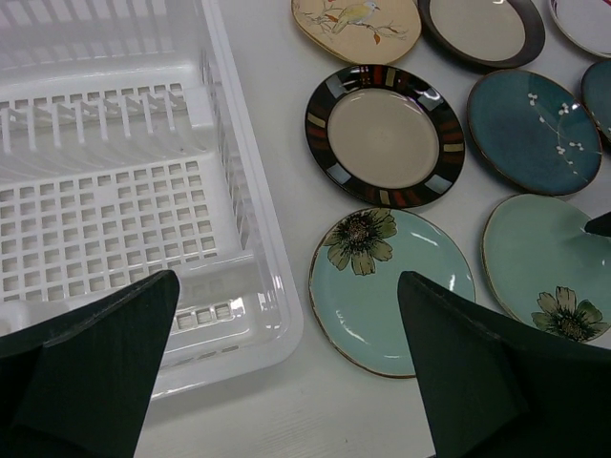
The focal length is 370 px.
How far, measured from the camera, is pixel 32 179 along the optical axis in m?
0.41

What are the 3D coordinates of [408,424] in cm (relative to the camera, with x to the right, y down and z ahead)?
(11.5, 20.5, 40.0)

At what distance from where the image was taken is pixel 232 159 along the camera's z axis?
1.130ft

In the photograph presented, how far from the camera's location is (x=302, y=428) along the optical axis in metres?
0.38

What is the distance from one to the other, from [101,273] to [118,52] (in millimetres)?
276

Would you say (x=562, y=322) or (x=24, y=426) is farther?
(x=562, y=322)

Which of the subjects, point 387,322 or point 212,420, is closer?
point 212,420

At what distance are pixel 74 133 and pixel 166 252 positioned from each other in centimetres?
17.0

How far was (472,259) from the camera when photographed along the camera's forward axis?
477mm

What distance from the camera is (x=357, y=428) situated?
1.281 ft

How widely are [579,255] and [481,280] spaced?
15.1 cm

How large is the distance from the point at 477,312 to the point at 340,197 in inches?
15.07

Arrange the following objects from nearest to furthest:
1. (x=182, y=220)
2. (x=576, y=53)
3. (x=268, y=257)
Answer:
(x=268, y=257), (x=182, y=220), (x=576, y=53)

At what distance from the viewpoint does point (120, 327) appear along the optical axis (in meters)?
0.10

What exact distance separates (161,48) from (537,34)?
59.0 centimetres

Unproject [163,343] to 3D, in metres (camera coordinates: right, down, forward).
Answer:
(-0.051, 0.040, 0.136)

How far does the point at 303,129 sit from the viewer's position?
499 mm

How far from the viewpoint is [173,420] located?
0.37 meters

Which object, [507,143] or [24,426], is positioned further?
[507,143]

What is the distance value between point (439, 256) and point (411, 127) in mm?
184

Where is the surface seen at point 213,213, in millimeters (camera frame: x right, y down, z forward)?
(-102, -25, 432)

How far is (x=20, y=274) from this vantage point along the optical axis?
1.241 feet

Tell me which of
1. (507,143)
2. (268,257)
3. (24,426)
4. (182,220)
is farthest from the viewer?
(507,143)
